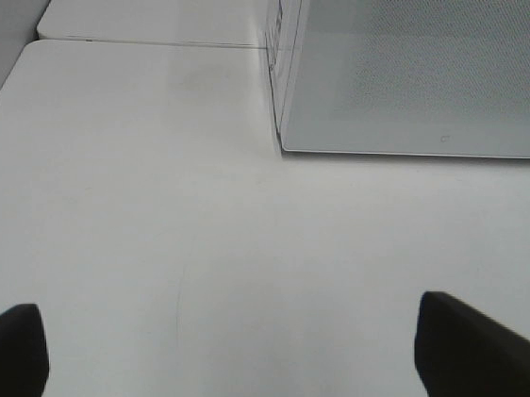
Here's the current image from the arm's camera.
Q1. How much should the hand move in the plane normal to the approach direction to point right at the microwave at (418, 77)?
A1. Right: 19.0 centimetres, up: 2.7 centimetres

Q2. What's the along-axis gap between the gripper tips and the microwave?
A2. 36.3 centimetres

